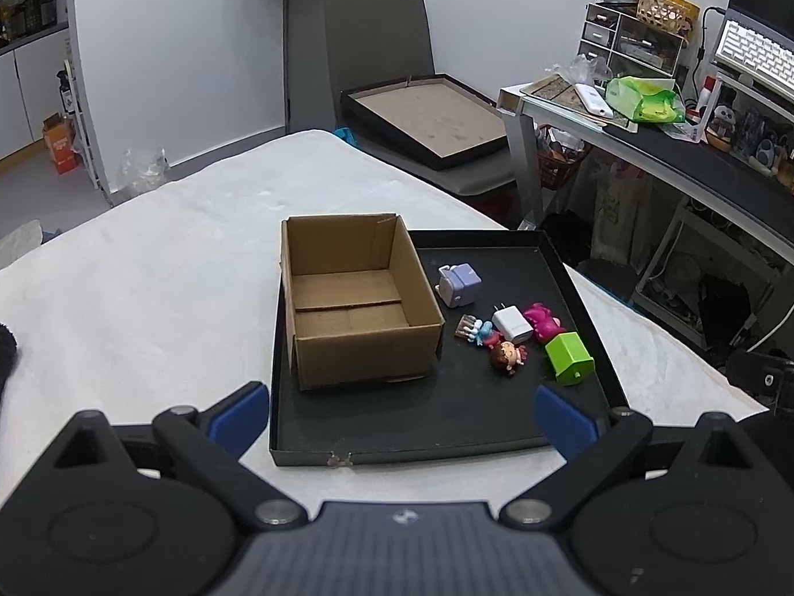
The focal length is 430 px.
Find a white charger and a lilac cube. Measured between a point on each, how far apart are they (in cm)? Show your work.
White charger: at (511, 325), depth ≈ 53.0 cm
Lilac cube: at (460, 284), depth ≈ 54.2 cm
Gap across the image ≈ 8.3 cm
Depth gap = 54.2 - 53.0 = 1.2 cm
Total distance = √(gap across the image² + depth gap²) = √(8.3² + 1.2²) = 8.4 cm
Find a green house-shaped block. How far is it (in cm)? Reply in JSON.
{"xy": [568, 356], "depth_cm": 46.7}
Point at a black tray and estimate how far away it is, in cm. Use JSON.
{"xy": [409, 442], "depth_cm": 42.1}
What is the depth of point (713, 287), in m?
0.822
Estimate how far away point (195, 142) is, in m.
1.584
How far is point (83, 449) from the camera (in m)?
0.070
